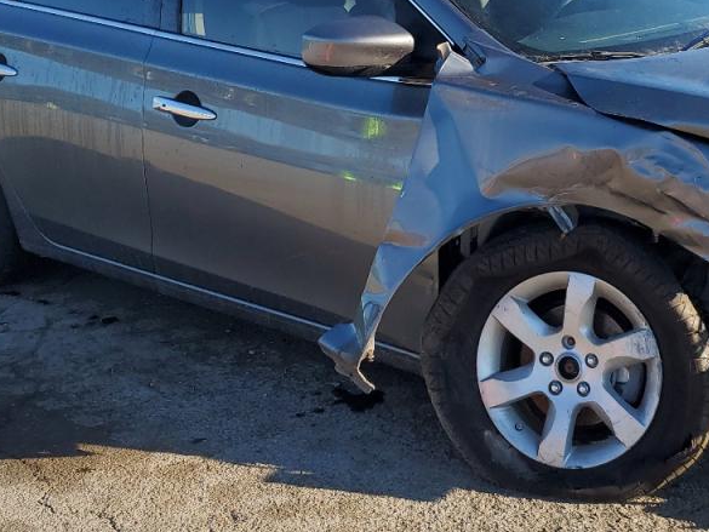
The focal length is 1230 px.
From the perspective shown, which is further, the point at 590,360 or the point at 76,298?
the point at 76,298

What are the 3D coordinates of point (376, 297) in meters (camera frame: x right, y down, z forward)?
(0.07, 0.09, 3.58)

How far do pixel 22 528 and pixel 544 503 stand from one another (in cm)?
147

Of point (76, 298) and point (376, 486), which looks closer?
point (376, 486)

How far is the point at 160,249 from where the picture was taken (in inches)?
178

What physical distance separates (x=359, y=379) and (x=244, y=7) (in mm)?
1378

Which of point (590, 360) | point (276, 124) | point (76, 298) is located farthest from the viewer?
point (76, 298)

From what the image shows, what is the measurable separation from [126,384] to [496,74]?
1.87 meters

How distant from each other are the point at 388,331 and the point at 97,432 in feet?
3.50

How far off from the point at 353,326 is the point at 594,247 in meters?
0.82

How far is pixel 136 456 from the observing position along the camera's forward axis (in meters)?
4.04

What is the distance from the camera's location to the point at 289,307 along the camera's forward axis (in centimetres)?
413

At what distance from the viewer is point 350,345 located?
12.0ft

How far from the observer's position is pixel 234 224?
13.7 feet

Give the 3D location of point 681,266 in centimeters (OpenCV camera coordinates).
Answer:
(90, 0, 331)

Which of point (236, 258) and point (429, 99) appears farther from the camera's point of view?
point (236, 258)

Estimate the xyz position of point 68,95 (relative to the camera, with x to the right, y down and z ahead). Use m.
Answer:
(-1.07, -0.65, 4.73)

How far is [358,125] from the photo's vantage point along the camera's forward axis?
374 cm

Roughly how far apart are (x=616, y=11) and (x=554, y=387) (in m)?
1.33

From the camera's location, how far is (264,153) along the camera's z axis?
4.02 metres

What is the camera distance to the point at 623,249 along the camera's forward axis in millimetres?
3201

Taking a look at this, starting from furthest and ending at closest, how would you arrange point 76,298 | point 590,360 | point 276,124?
point 76,298 → point 276,124 → point 590,360

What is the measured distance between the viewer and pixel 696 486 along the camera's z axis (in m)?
3.50
